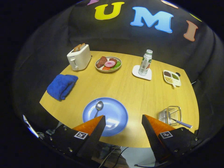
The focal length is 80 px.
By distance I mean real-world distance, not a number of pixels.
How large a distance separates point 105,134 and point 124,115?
0.415ft

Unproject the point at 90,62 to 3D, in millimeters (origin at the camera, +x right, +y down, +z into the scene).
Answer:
(-192, -212, 638)

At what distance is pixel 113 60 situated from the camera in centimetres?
58.1

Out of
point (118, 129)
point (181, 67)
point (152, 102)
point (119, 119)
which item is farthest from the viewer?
point (181, 67)

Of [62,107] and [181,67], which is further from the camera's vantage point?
[181,67]

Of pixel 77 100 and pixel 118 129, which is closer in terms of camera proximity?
pixel 118 129

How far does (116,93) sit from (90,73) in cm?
26.9

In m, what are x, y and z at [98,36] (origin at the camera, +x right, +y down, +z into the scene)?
(-0.160, -0.550, 0.633)

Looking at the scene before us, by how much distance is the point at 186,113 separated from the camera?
0.249 metres

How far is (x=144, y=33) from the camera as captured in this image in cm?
45.0

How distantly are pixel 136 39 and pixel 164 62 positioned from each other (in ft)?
1.179

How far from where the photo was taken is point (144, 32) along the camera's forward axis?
1.429 ft

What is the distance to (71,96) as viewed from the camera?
40.2 centimetres

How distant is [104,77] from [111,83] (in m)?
0.077

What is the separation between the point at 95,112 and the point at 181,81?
0.661 metres

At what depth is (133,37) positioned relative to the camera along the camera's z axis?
527 millimetres

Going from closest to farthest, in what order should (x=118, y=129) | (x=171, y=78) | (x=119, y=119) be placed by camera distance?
(x=118, y=129), (x=119, y=119), (x=171, y=78)

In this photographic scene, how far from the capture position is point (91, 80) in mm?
486

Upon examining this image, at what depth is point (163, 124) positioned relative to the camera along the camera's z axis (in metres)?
0.082

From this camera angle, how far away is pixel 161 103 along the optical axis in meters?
0.338

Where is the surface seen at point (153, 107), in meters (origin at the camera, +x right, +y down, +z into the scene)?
(0.210, 0.137, 0.333)

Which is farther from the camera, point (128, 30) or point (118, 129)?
point (128, 30)

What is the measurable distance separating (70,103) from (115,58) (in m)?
0.512
